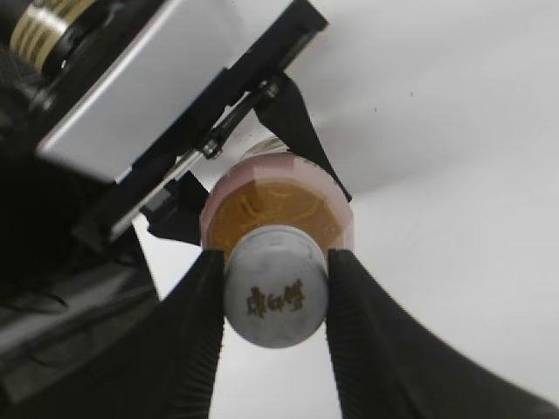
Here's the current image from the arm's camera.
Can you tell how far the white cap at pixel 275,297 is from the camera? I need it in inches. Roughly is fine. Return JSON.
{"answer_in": 4}
